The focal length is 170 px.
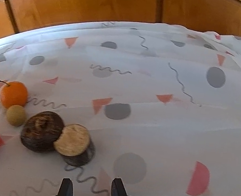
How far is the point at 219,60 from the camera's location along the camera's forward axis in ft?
1.004

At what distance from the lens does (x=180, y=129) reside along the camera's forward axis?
0.576 feet

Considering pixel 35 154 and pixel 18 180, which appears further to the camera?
pixel 35 154

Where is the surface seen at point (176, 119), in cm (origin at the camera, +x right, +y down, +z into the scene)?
(6.4, 2.2, 18.7)

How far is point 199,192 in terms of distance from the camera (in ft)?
0.396

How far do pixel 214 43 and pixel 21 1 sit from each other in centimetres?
48.0

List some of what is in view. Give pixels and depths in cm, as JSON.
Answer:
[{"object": "small tan fruit", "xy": [16, 116], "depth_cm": 16.6}, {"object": "dark disc-shaped fruit", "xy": [41, 135], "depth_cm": 14.0}, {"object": "patterned tablecloth", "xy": [150, 83], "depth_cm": 24.2}]

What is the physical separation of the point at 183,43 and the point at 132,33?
11.6cm

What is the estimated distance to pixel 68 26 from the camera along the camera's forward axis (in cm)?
38.6

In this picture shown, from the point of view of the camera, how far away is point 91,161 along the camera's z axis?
143 millimetres

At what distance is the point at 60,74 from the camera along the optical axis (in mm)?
256

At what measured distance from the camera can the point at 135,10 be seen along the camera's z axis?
0.392 metres

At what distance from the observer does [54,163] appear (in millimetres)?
139

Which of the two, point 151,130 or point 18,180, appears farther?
point 151,130

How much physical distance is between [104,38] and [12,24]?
288mm

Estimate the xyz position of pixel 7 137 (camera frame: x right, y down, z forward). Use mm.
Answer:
(-129, 40, 158)

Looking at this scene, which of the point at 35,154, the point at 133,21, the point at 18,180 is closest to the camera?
the point at 18,180

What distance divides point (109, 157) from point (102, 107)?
68 mm
